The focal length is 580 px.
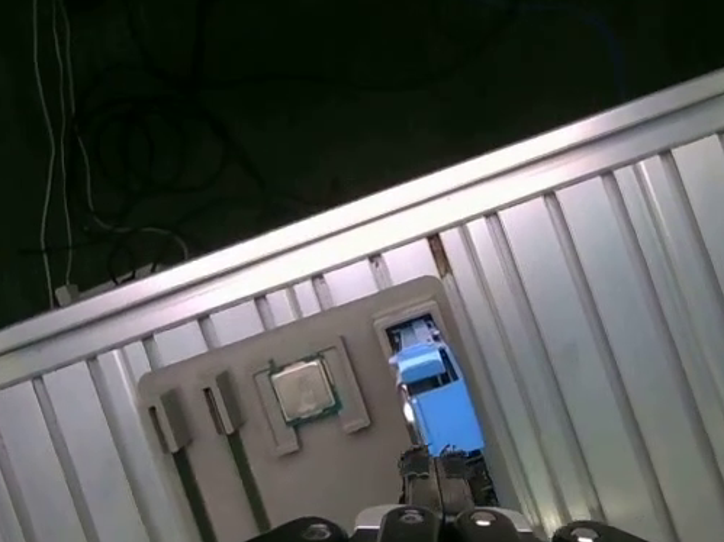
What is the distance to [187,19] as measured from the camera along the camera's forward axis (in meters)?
1.214

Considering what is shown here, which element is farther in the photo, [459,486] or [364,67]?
[364,67]

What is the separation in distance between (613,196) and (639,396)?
0.130 m

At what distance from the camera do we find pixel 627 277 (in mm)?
364

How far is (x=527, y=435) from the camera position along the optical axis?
369 millimetres

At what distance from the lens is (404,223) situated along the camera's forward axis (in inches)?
14.65

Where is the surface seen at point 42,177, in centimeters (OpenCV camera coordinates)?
(-69.1, -20.3, 125.2)

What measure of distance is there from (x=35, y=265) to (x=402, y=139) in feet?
2.748

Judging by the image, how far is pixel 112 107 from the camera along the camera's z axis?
1234mm

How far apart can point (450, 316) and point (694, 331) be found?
15.8 cm

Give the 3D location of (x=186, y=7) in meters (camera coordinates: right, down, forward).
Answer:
(-0.374, -0.561, 1.213)

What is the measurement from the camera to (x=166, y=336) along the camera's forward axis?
1.251 feet

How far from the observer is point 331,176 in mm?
1206

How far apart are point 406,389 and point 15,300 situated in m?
1.298

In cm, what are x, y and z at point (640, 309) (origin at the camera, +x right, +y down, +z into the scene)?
(18.0, 2.5, 36.4)

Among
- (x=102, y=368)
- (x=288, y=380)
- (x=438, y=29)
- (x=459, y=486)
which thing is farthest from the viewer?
(x=438, y=29)

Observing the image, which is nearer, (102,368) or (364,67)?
(102,368)

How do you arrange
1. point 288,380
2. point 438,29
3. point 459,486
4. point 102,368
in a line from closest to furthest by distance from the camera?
point 459,486, point 288,380, point 102,368, point 438,29

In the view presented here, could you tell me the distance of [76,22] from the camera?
1.234m

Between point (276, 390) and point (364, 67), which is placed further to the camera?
point (364, 67)

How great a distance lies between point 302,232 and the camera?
375 mm

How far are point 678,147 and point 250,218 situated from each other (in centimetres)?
96.7

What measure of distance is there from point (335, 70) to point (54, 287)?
76.5cm
